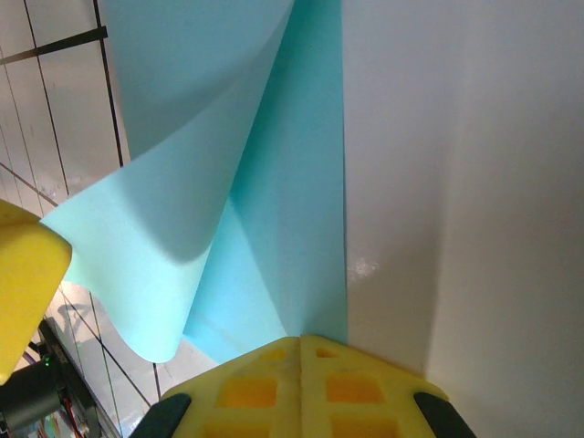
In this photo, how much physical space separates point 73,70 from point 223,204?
0.13 meters

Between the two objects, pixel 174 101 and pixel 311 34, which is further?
pixel 174 101

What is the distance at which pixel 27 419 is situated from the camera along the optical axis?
387 millimetres

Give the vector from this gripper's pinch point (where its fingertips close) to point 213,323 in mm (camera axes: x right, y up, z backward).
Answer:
(-30, -2, -36)

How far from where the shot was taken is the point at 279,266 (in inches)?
3.69

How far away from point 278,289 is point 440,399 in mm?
47

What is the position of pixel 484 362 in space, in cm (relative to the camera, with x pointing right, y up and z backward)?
(3.3, -2.4, -6.0)

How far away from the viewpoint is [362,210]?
71mm

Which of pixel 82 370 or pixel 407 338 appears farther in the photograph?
pixel 82 370

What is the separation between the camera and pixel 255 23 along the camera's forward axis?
0.256 feet

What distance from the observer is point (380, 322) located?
0.244 ft

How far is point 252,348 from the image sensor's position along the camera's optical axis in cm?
11.4

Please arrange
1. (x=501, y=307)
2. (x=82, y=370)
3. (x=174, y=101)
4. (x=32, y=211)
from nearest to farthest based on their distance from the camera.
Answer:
(x=501, y=307) → (x=174, y=101) → (x=32, y=211) → (x=82, y=370)

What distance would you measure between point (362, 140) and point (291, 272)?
0.04 m

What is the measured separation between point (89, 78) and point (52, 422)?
0.45 metres

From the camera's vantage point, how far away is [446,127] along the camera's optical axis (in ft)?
0.18

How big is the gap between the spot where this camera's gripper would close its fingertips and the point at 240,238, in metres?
0.04

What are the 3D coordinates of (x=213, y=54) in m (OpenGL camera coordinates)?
(-0.020, 0.043, -0.091)

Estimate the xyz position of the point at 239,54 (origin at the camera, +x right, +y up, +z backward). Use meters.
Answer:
(-0.012, 0.039, -0.084)

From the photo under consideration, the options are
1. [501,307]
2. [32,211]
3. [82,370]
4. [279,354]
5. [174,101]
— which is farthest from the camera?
[82,370]

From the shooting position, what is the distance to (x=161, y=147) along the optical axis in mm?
80

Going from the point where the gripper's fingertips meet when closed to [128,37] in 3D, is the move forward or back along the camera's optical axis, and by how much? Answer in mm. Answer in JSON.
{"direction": "forward", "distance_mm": 27}

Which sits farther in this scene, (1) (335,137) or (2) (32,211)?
(2) (32,211)

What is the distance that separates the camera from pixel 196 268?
0.11m

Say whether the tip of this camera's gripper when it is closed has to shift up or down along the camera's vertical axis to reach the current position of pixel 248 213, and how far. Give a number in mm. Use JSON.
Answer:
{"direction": "up", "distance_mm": 37}

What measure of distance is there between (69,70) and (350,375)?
18.5 cm
